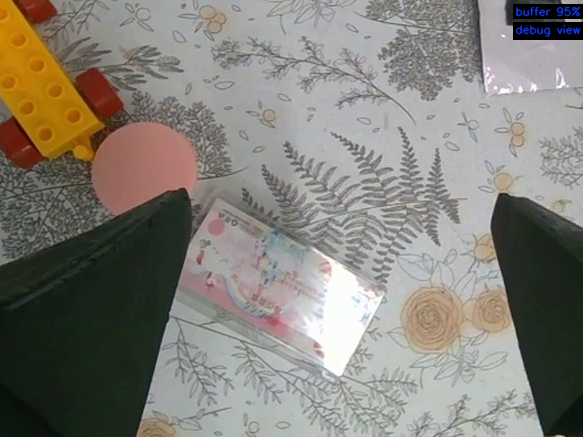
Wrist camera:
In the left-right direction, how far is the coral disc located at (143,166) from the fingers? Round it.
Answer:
11 cm left, approximately.
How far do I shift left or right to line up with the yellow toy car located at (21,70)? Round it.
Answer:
From here, 16 cm left.
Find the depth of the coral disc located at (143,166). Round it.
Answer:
I'd say 30 cm.
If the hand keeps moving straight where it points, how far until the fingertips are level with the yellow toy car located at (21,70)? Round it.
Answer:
Approximately 12 cm.
